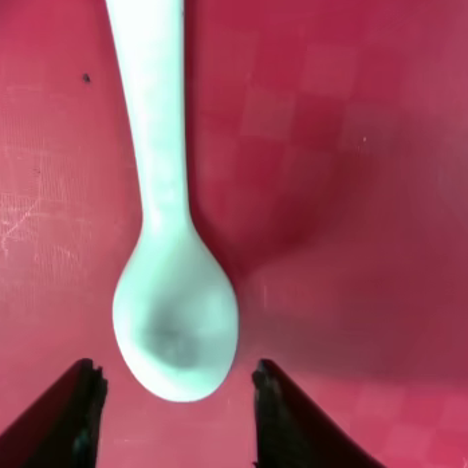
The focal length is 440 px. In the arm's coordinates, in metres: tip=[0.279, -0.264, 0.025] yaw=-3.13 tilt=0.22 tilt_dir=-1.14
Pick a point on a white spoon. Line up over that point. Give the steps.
White spoon: at (173, 301)
Going straight down, the gripper lands at: (183, 333)
Gap right in the image ≈ -0.003 m
Gap up in the image ≈ 0.009 m
Image right, in the arm's axes = (cos(yaw), sin(yaw)) = (cos(-3.13), sin(-3.13)) = (-1.000, -0.012)
Image up, in the arm's axes = (-sin(yaw), cos(yaw)) = (0.012, -1.000)
Move = gap right × image right + gap up × image up = -0.003 × (-1.000, -0.012) + 0.009 × (0.012, -1.000) = (0.003, -0.009) m
Goal = tip + move = (0.279, -0.264) + (0.003, -0.009) = (0.282, -0.273) m
Distance to move = √(0.003² + (-0.009)²) = 0.009 m
Lined up before moving (within 0.02 m)? 0.009 < 0.02, so yes
